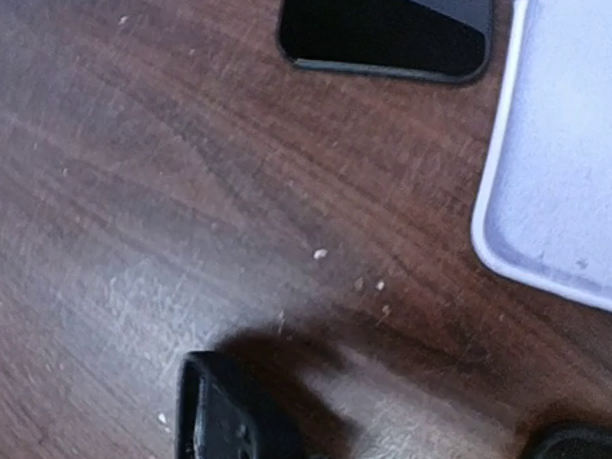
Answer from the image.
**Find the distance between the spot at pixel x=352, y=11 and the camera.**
Roughly 0.138 meters.

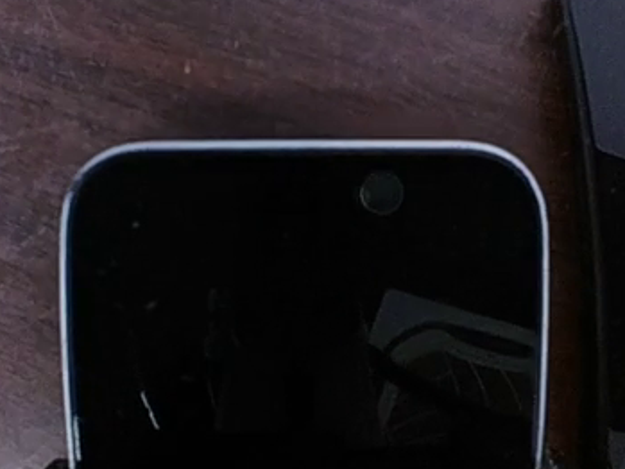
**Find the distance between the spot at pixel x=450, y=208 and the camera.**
Roughly 0.092 meters.

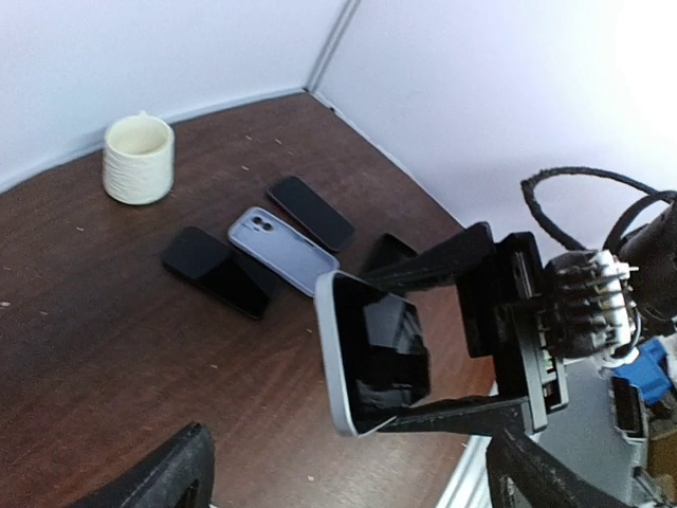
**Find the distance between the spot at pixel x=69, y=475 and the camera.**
Roughly 0.226 meters.

